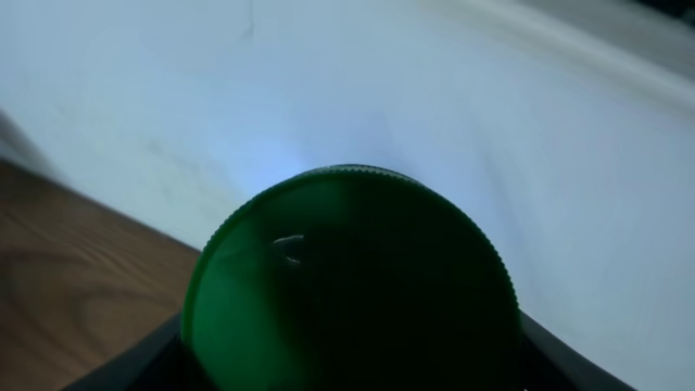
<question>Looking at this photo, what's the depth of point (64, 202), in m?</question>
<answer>0.42 m</answer>
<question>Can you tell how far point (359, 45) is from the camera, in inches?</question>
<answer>8 in</answer>
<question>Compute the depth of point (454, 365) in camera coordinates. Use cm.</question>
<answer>7 cm</answer>
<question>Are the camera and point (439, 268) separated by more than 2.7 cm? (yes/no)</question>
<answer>yes</answer>
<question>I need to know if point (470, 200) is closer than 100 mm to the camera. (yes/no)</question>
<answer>no</answer>
